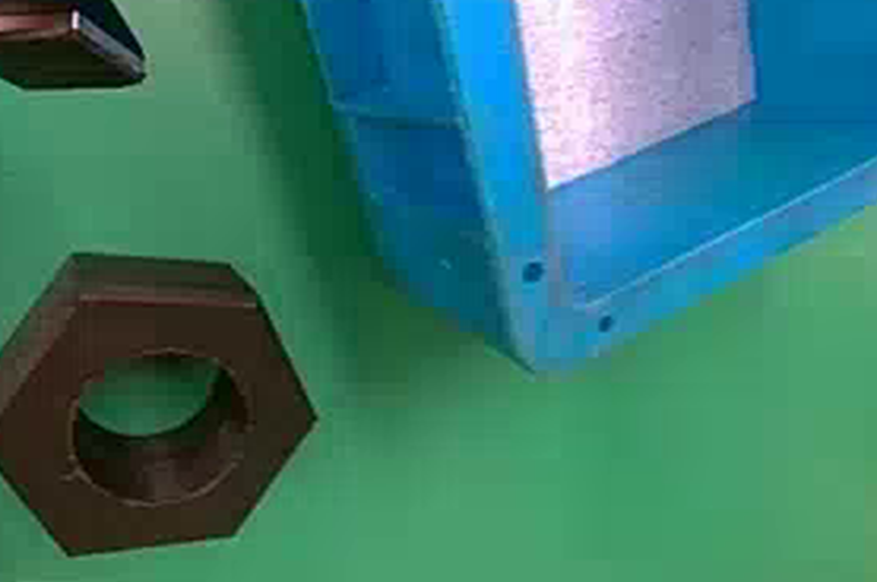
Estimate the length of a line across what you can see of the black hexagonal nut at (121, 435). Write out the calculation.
Physical size ≈ 9.4 cm
Opposite edges: (50, 532), (239, 277)
Size in the image = √((239 - 50)² + (532 - 277)²) = 317 px
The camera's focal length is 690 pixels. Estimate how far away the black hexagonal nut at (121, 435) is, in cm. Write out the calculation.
Distance from the camera = focal length · physical size / size in the image = 690 · 9.4 / 317 = 20.5 cm
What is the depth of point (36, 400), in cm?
19.0
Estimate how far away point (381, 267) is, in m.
0.28
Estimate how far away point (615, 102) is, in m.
0.30
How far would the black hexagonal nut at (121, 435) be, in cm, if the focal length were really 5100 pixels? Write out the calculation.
Distance from the camera = focal length · physical size / size in the image = 5100 · 9.4 / 317 = 151.2 cm
